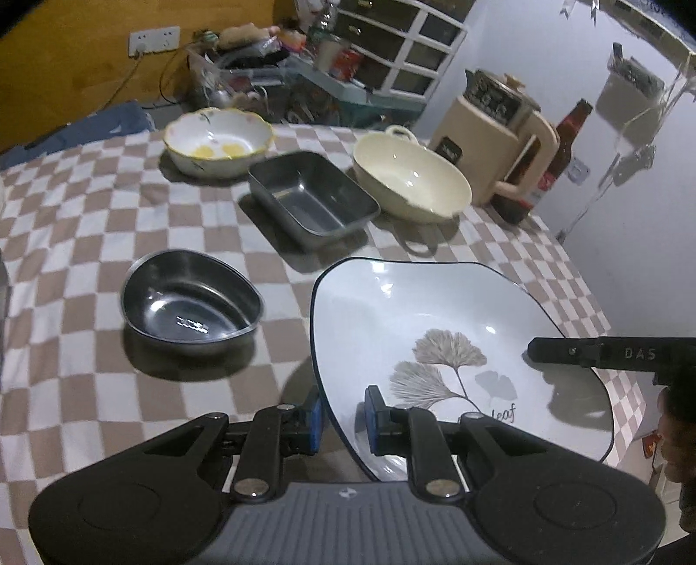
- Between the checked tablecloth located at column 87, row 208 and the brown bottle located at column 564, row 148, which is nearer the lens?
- Looking at the brown bottle located at column 564, row 148 and the checked tablecloth located at column 87, row 208, what sits nearer the lens is the checked tablecloth.
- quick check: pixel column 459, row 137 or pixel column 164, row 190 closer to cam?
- Looking at pixel column 459, row 137 and pixel column 164, row 190, what sits nearer the lens is pixel column 164, row 190.
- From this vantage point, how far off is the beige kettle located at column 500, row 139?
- The distance between the lens and the beige kettle located at column 500, row 139 is 390 mm.
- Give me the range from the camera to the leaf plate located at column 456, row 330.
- The leaf plate located at column 456, row 330 lies at roughly 209 mm from the camera.
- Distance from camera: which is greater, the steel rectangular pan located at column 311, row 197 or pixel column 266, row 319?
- Looking at the steel rectangular pan located at column 311, row 197 and pixel column 266, row 319, the one further back is the steel rectangular pan located at column 311, row 197.
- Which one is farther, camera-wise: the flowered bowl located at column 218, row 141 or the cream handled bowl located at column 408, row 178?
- Comparing how far the flowered bowl located at column 218, row 141 and the cream handled bowl located at column 408, row 178 are from the camera, the farther is the cream handled bowl.
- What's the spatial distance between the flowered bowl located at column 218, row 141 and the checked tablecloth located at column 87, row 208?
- The segment joining the flowered bowl located at column 218, row 141 and the checked tablecloth located at column 87, row 208 has a length of 205 mm.
